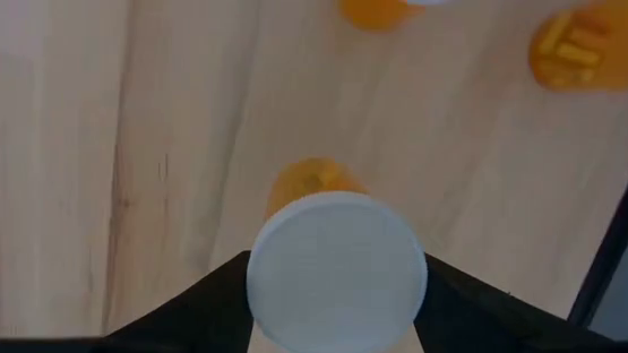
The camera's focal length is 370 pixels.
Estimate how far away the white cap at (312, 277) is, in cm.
8.9
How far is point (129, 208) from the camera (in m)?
0.232
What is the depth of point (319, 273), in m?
0.087
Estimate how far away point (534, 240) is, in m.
0.252
